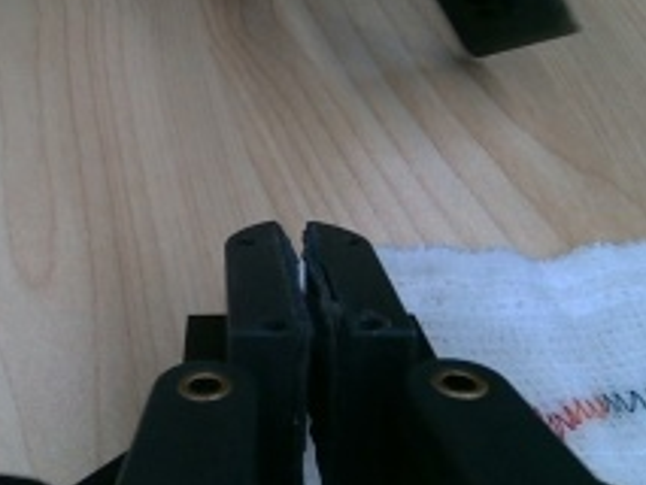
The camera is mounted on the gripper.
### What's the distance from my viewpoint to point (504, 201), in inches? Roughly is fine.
6in.

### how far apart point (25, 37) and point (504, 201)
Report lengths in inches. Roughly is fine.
5in.

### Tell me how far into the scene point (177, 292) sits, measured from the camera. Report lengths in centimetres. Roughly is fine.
12cm.

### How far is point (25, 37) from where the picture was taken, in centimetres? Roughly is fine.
14cm.

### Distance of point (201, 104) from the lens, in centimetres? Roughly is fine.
15cm.

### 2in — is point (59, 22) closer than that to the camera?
No.

